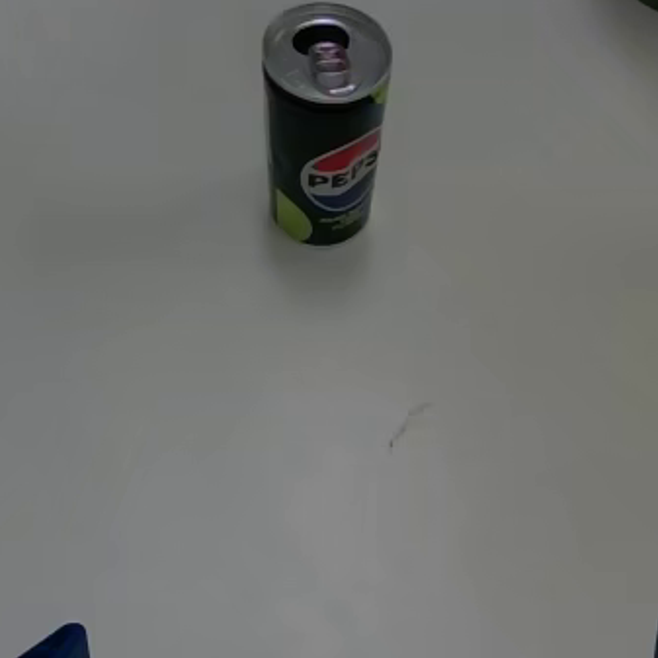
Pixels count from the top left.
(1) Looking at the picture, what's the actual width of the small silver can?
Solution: ~49 millimeters
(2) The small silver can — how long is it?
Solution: ~109 millimeters
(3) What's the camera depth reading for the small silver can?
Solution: ~304 millimeters
